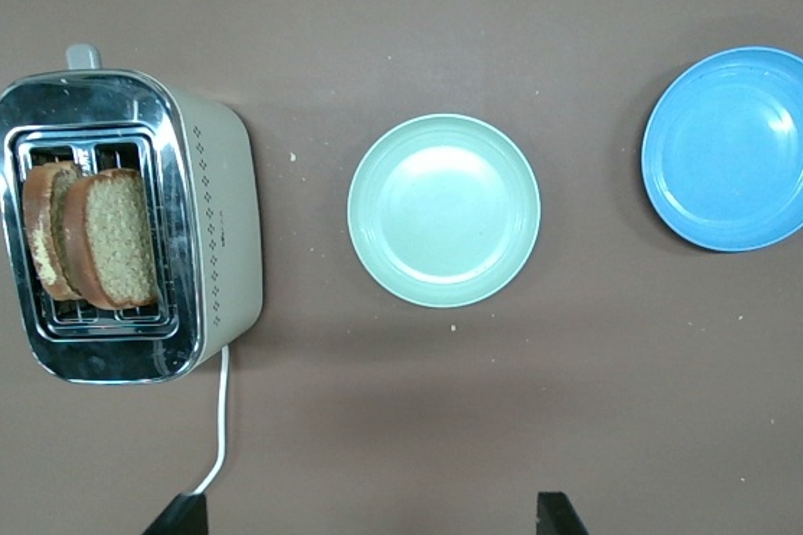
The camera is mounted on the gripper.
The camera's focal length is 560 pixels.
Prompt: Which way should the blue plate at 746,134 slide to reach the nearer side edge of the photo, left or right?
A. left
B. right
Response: B

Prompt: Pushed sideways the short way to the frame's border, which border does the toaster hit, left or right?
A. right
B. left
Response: B

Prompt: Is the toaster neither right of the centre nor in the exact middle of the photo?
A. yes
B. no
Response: A

